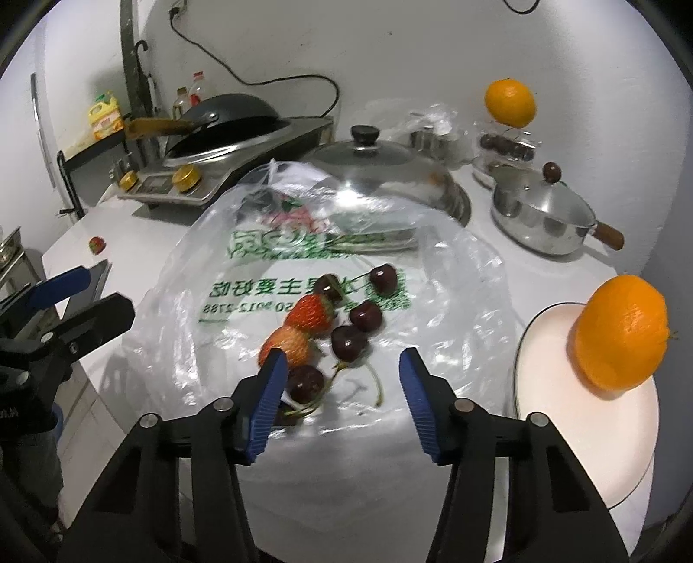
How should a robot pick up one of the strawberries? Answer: Gently, with a light grip
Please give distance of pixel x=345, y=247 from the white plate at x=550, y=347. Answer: around 23 cm
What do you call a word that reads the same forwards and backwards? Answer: It is called a palindrome.
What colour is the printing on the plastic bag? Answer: Mostly green
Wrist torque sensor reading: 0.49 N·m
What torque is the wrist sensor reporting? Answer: The wrist sensor is reporting 0.49 N·m.
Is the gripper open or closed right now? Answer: The gripper is open.
